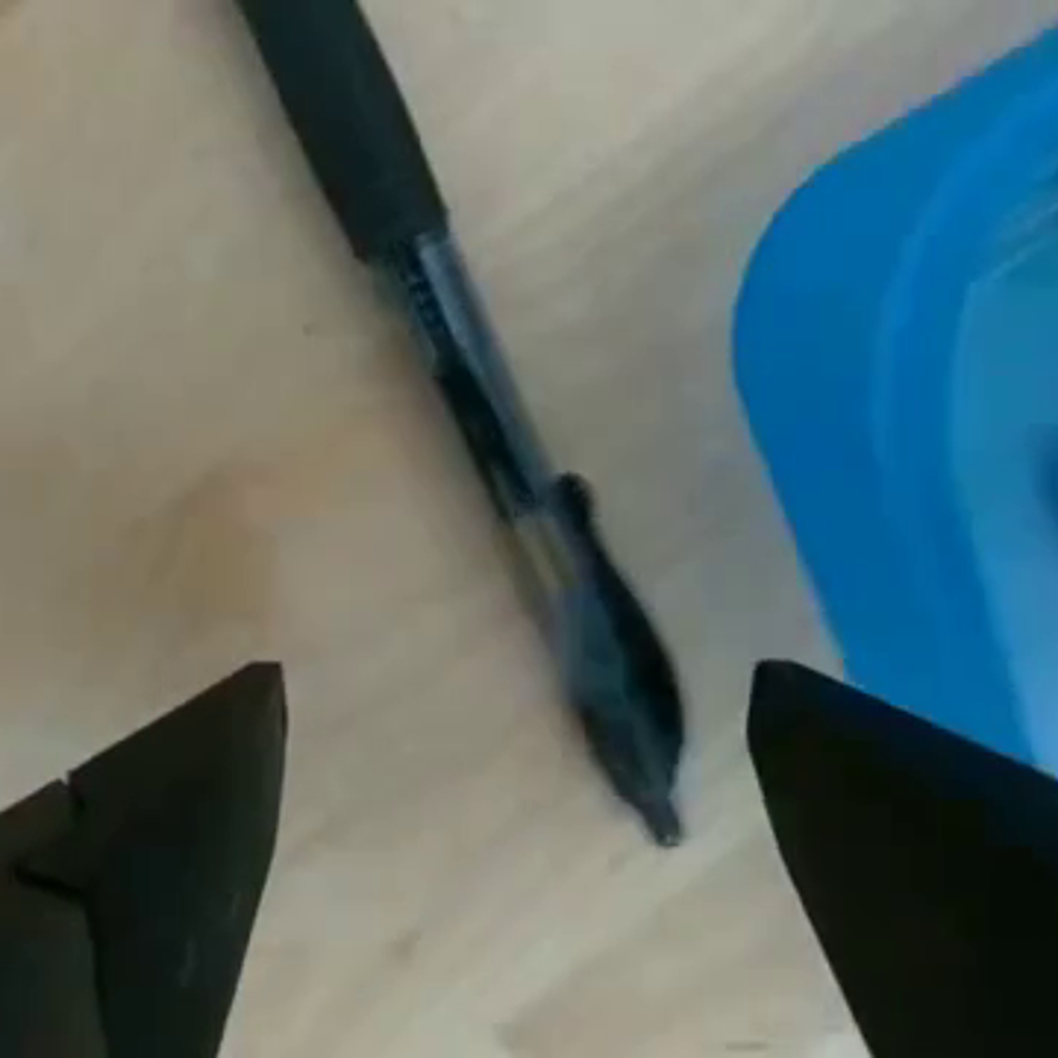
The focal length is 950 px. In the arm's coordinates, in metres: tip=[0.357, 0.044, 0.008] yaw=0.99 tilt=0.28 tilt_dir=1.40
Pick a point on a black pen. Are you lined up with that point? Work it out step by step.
Black pen: pixel (542, 498)
Going straight down, the gripper lands at: (490, 662)
Offset right in the image ≈ 0.005 m
Offset up in the image ≈ 0.021 m
Image right, in the arm's axes = (cos(yaw), sin(yaw)) = (cos(0.99), sin(0.99)) = (0.549, 0.836)
Image up, in the arm's axes = (-sin(yaw), cos(yaw)) = (-0.836, 0.549)
Move = offset right × image right + offset up × image up = 0.005 × (0.549, 0.836) + 0.021 × (-0.836, 0.549) = (-0.015, 0.016) m
Goal = tip + move = (0.357, 0.044) + (-0.015, 0.016) = (0.342, 0.060) m
Distance to move = √((-0.015)² + 0.016²) = 0.022 m
Lined up (within 0.02 m)? 0.022 ≥ 0.02, so no
